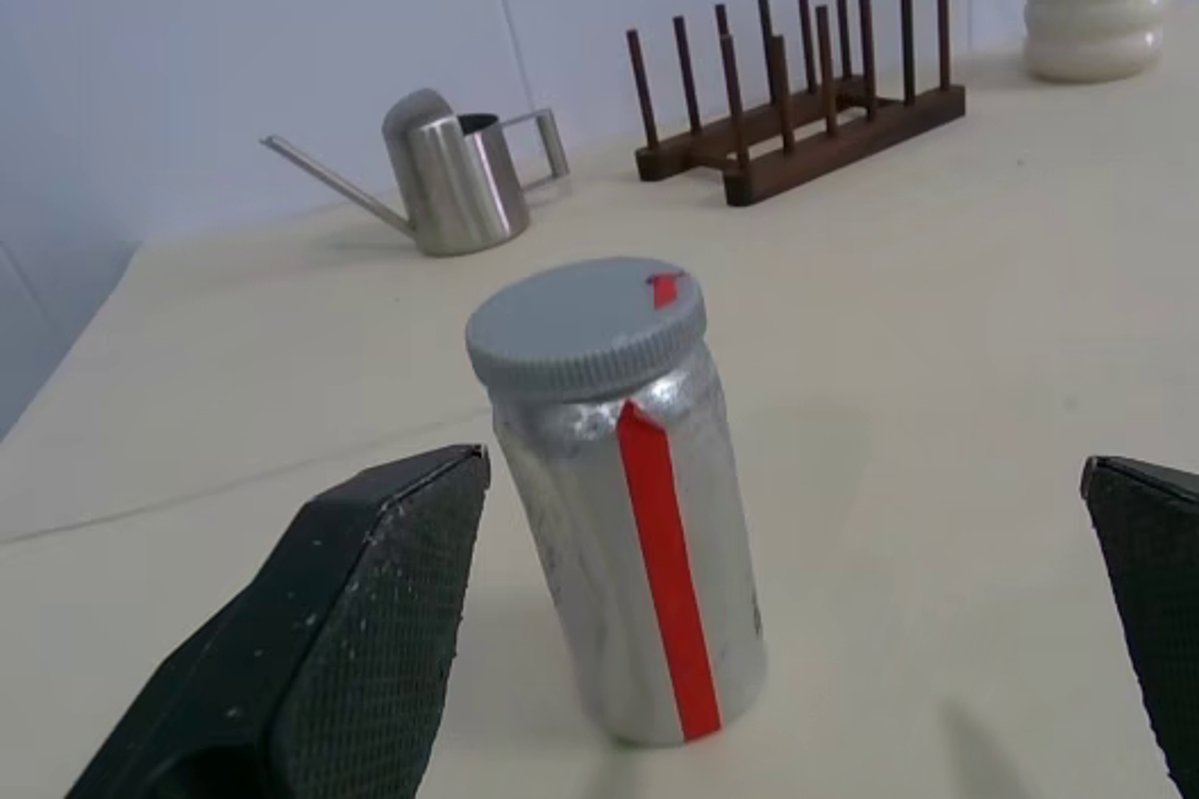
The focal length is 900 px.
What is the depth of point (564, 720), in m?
0.213
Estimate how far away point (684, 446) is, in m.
0.173
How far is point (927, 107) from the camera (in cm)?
57.4
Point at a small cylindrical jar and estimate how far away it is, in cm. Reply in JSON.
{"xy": [593, 359], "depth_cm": 16.1}
